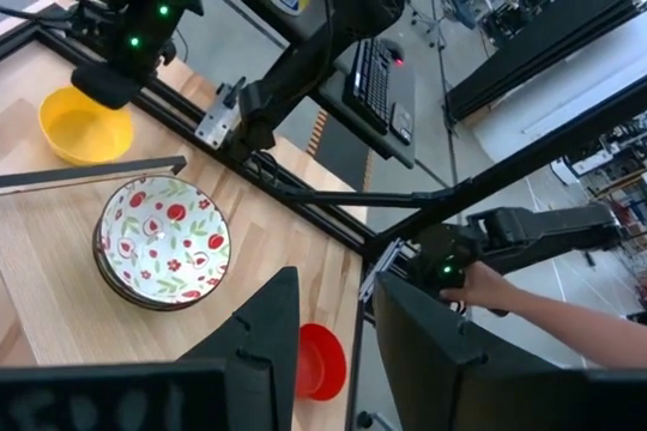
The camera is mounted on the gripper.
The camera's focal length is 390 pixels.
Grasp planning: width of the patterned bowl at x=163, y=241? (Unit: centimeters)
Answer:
about 11.7 centimeters
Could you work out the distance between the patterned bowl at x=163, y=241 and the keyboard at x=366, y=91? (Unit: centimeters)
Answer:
about 79.6 centimeters
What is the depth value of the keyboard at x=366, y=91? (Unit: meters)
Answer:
about 1.029 meters
